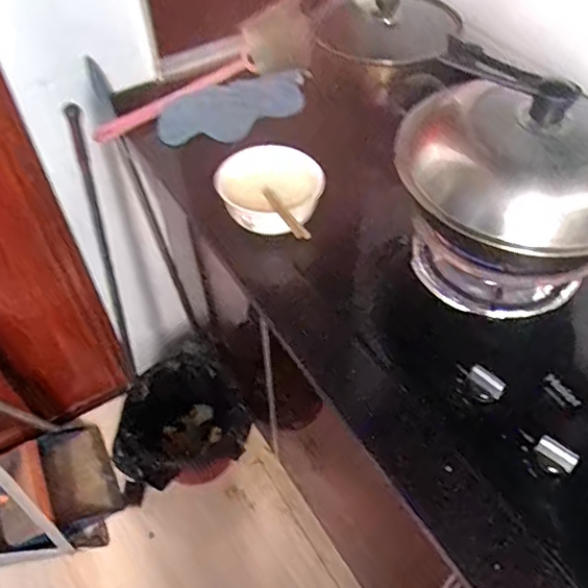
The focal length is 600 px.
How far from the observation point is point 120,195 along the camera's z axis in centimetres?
121.3

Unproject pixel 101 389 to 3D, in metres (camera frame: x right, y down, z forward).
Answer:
(-0.501, 0.248, 1.556)

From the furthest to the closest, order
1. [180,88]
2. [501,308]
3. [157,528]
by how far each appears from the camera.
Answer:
[157,528] > [180,88] > [501,308]

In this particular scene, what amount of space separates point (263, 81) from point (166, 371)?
0.694 meters

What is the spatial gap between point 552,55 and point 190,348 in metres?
1.010

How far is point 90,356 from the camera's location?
1.457 meters

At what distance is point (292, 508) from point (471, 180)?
41.58 inches

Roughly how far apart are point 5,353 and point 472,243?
106.5cm

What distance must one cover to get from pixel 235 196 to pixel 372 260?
614mm

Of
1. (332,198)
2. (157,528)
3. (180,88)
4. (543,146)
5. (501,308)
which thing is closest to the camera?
(543,146)

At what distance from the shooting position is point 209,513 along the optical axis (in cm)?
147.1

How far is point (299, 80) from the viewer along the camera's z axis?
1082 millimetres

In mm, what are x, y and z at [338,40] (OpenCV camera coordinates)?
(81, -466, 1097)

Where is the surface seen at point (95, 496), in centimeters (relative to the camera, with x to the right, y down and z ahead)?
(-49.4, 50.5, 148.7)

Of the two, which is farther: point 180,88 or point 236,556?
point 236,556

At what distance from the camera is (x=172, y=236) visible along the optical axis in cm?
139.1

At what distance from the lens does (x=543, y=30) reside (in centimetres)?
121.5

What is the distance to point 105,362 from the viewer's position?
1494 mm

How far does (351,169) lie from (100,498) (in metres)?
1.012

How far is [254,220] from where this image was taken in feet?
2.768

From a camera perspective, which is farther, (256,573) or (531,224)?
(256,573)

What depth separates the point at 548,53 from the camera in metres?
1.239

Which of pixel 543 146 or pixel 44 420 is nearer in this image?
pixel 543 146
